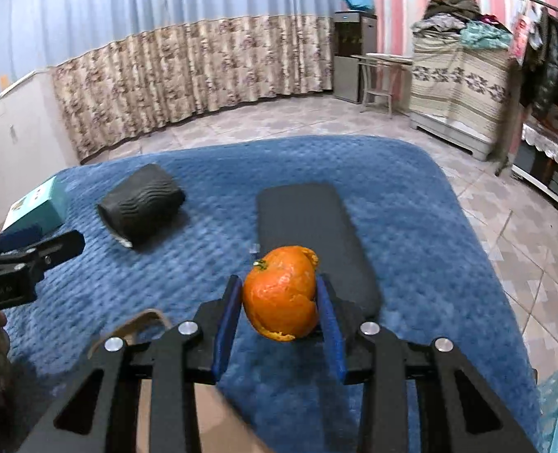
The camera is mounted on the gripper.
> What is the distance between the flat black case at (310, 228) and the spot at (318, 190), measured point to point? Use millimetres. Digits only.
55
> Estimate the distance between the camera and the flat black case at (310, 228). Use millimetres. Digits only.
202
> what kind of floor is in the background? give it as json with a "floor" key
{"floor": "tiled"}
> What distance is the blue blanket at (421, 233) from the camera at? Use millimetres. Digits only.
200
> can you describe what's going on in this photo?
black gripper fingers are around a shiny, roundish orange thing above a surface covered in blue fabric. a flat black item, a chunky dark object, a teal box and a tan piece with a loop are also there. behind them are patterned curtains, a tiled floor and some hanging cloths.
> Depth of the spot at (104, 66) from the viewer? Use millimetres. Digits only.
1388
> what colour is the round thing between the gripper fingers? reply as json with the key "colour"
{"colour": "orange"}
